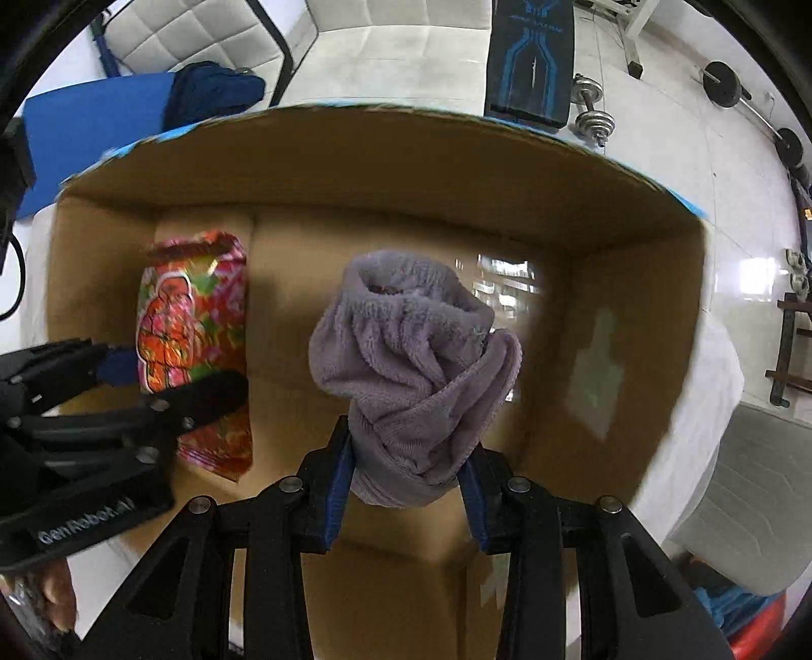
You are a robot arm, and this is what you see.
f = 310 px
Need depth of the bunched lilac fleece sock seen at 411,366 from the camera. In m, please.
0.086 meters, roughly.

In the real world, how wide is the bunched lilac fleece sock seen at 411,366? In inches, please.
It measures about 2.3 inches.

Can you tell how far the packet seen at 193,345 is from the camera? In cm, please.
Looks like 12.4 centimeters.

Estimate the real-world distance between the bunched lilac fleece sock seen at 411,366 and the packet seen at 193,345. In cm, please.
approx 10.8 centimeters

